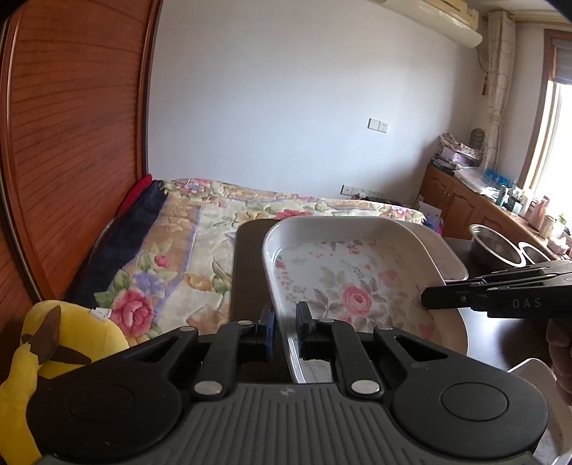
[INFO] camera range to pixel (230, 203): 46 in
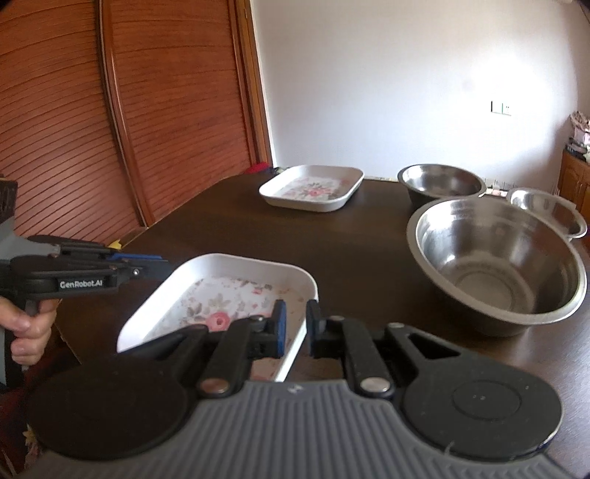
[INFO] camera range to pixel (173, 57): 30 in
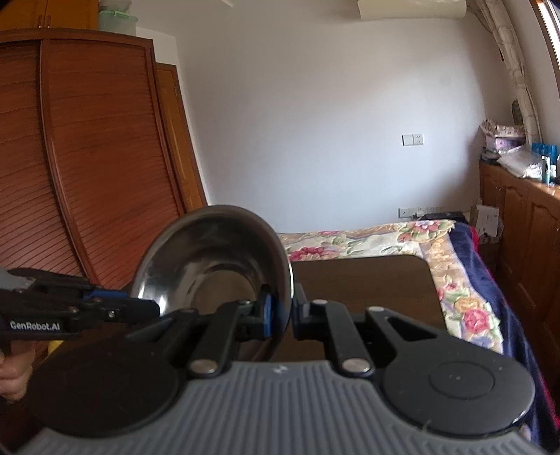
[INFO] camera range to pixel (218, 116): 84 in
